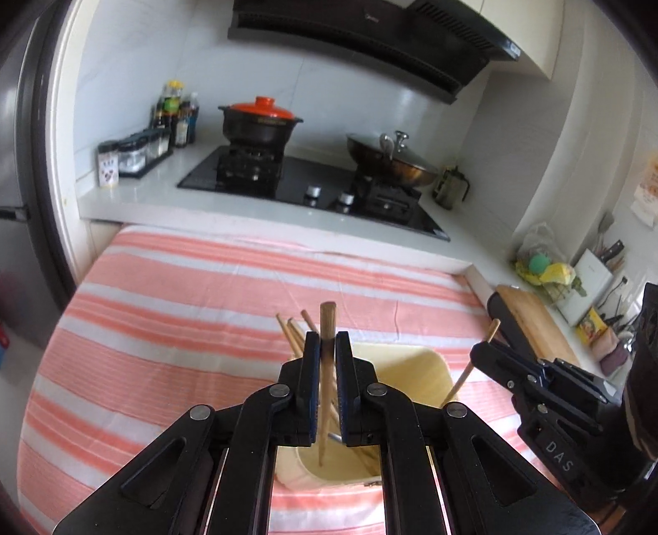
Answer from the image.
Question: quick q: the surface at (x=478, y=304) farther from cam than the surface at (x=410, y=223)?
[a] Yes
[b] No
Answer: b

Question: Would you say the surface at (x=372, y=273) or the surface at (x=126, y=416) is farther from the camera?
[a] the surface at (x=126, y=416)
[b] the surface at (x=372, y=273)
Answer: b

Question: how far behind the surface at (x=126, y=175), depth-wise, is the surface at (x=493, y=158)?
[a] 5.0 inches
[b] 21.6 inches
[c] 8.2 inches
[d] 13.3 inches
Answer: d

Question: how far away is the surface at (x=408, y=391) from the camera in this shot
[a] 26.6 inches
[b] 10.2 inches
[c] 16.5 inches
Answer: b

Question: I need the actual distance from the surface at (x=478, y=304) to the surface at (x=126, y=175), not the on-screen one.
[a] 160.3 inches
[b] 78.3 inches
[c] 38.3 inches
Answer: c

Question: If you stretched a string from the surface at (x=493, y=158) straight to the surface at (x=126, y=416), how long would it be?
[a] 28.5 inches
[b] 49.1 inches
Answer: b

